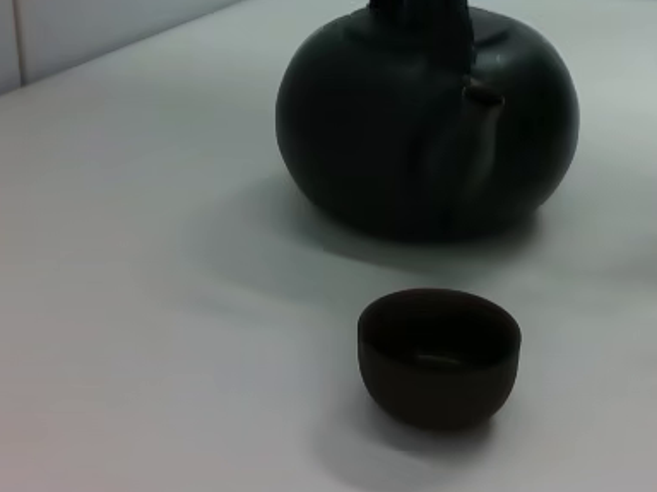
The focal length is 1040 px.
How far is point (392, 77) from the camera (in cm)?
40.8
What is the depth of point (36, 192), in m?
0.51
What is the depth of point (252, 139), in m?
0.57
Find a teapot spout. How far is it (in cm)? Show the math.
Location: (457, 156)
Endpoints: (428, 140), (491, 171)
Size in pixels = √((491 − 428)² + (171 − 140)²) = 70 px
True size ≈ 2.7 cm
Distance = focal length × true size ÷ size in pixels = 1040 × 2.7 ÷ 70 = 40.1 cm
